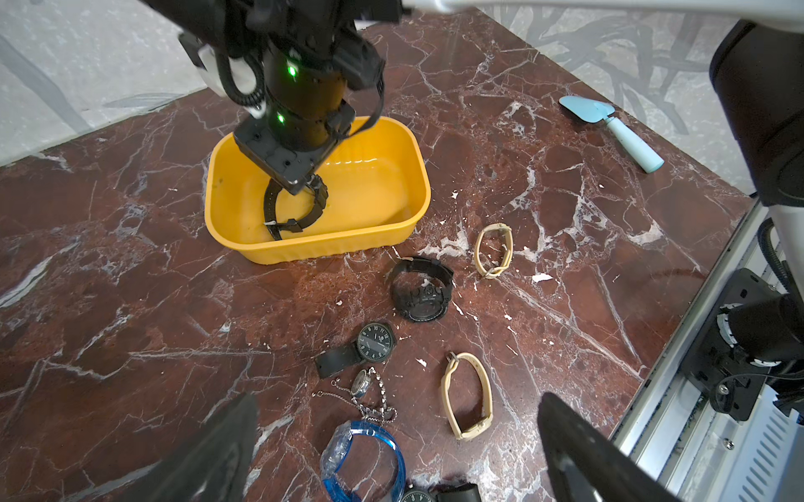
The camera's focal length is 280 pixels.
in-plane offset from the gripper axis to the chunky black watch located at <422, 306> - 0.024 m right / 0.100 m down
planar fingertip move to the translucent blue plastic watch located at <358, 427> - 0.038 m left / 0.163 m down
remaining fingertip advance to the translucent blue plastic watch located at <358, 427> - 0.097 m
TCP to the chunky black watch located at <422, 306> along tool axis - 0.182 m
